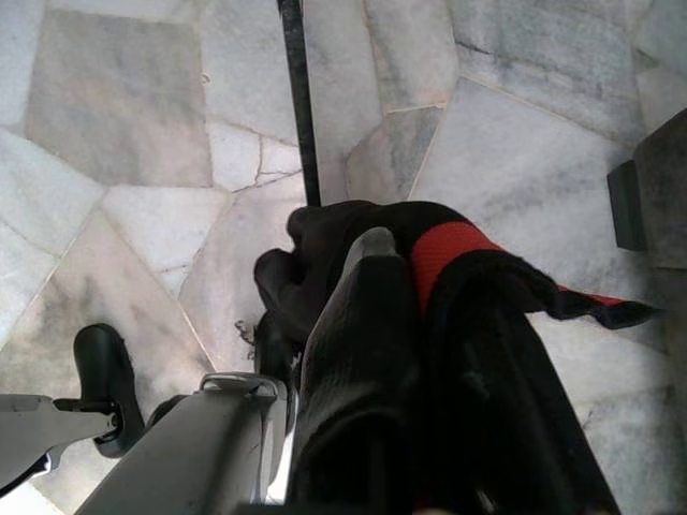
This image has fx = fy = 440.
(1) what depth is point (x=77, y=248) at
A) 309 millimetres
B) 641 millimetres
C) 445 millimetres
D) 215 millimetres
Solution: B)
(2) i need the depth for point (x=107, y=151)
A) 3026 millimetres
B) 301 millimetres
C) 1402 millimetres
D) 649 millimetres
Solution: D)
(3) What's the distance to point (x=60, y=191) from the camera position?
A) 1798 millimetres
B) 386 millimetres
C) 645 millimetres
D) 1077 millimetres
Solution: C)
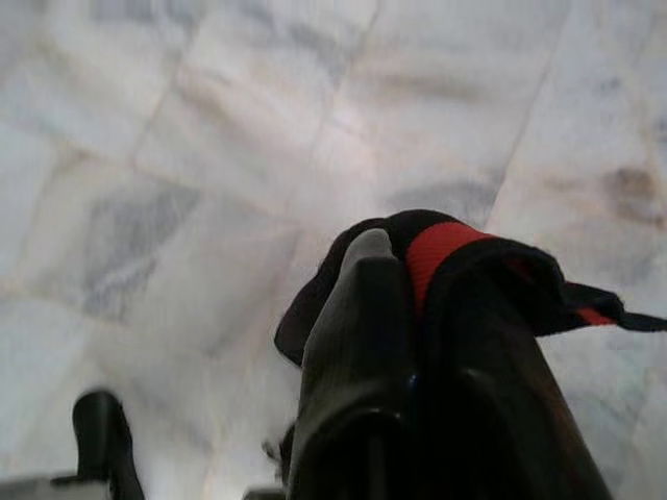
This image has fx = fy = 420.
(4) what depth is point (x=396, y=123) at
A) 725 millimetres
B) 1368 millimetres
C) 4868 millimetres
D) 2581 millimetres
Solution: A)
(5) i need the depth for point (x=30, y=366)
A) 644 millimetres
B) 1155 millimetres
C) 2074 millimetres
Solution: A)
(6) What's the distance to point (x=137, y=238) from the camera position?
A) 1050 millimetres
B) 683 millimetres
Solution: B)
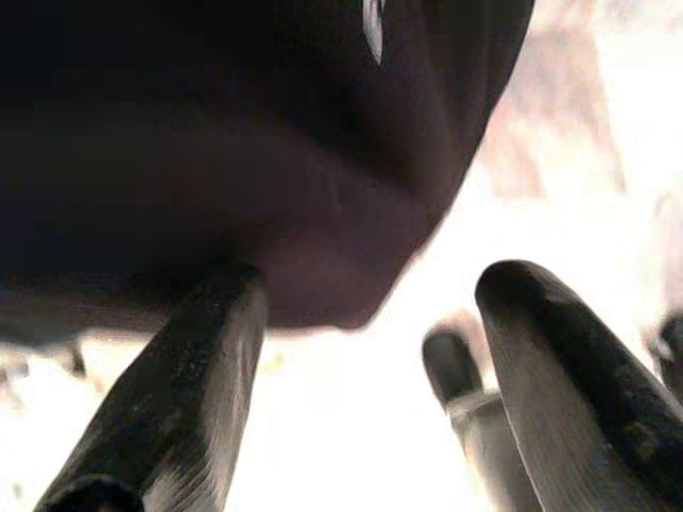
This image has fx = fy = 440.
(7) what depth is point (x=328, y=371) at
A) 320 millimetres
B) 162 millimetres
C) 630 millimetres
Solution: C)
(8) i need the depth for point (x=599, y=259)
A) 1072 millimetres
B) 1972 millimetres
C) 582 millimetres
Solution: C)
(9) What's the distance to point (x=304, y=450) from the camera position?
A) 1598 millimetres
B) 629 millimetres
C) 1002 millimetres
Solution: B)
